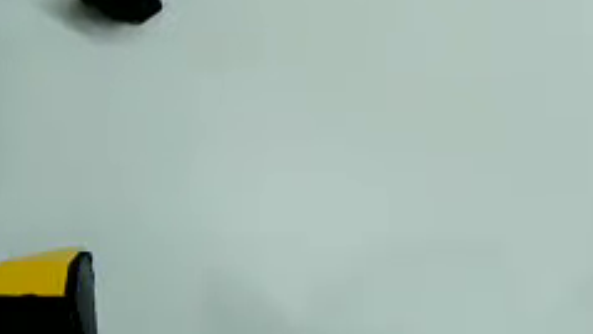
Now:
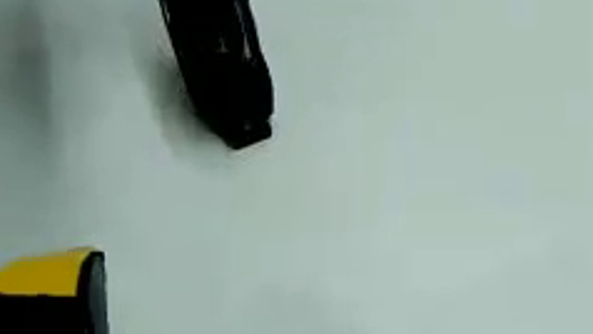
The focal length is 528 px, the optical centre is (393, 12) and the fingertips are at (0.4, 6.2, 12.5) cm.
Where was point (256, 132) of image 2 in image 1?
[151, 6]
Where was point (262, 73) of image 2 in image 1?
out of view
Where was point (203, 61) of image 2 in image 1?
out of view
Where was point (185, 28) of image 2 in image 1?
out of view
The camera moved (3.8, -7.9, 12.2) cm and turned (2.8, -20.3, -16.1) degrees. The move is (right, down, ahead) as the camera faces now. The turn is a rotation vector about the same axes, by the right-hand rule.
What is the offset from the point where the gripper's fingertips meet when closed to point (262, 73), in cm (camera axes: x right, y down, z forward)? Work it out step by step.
In image 1: out of view, so can't triangulate
Estimated depth ≈ 27.8 cm
Right of the camera = (x - centre x) × depth / focal length = (262 - 393) × 27.8 / 528 = -6.9 cm
Down from the camera = (y - centre y) × depth / focal length = (73 - 12) × 27.8 / 528 = 3.2 cm
Offset = (right, down, depth) - fingertips = (-6.9, 3.2, 27.8) - (0.4, 6.2, 12.5) = (-7.3, -3.0, 15.3) cm
Between the fingers? no
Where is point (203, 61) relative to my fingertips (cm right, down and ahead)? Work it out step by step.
In image 1: out of view, so can't triangulate
Estimated depth ≈ 26.1 cm
Right of the camera ≈ -9.9 cm
Down from the camera ≈ 2.5 cm
Offset = (right, down, depth) - fingertips = (-9.9, 2.5, 26.1) - (0.4, 6.2, 12.5) = (-10.3, -3.7, 13.6) cm
Between the fingers? no
